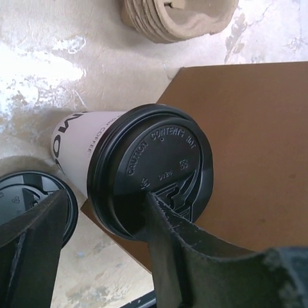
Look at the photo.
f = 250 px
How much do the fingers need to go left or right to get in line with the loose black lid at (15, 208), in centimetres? 8cm to the left
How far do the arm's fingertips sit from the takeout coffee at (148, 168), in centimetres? 3cm
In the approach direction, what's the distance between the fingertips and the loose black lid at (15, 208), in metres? 0.03m
